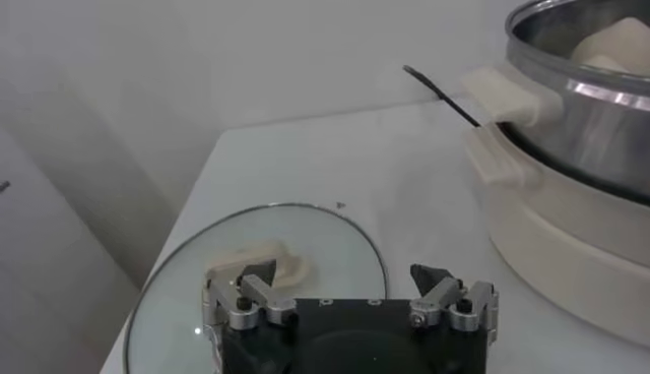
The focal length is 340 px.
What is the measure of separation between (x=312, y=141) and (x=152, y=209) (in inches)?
18.85

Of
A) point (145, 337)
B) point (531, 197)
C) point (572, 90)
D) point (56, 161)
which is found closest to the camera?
point (572, 90)

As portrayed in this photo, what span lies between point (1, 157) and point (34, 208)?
0.309 ft

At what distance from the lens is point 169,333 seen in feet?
1.13

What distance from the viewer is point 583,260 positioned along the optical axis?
0.27m

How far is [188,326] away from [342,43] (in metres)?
0.51

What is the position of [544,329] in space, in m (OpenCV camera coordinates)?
(0.197, 0.128, 0.299)

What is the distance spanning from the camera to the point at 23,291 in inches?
20.71

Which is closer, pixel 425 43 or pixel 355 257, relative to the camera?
pixel 355 257

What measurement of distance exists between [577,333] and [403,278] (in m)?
0.16

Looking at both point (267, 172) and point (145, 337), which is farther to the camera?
point (267, 172)

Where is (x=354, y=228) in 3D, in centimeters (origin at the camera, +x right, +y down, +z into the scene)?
(3.6, 5.1, 42.7)

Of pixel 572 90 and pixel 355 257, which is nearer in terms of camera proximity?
pixel 572 90

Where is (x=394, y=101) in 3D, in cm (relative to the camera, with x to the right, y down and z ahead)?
(13.7, -17.7, 67.7)

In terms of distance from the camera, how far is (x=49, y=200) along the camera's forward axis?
59.2 cm

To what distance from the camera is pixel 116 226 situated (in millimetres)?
858

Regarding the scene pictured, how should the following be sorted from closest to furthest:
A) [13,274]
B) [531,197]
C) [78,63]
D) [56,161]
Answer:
[531,197] → [13,274] → [78,63] → [56,161]

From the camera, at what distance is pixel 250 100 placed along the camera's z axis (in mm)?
665

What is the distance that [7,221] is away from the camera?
1.698 ft

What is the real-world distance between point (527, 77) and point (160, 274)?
43.4cm

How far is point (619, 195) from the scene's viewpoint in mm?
223

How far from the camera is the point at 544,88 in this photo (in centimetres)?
23.7

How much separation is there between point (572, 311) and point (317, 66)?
0.53m
